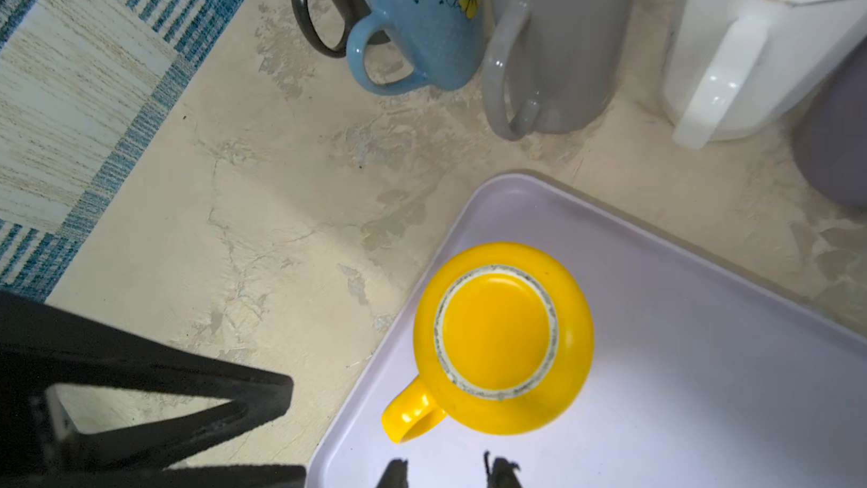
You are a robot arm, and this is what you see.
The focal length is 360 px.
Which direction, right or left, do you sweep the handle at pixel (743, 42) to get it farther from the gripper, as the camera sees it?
right
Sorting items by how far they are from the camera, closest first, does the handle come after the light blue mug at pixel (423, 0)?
no
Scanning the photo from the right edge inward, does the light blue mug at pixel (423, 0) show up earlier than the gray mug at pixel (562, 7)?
no
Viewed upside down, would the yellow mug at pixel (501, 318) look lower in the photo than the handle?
no
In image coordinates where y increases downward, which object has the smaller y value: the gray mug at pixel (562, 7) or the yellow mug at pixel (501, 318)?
the gray mug
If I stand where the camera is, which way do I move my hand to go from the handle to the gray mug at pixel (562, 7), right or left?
left
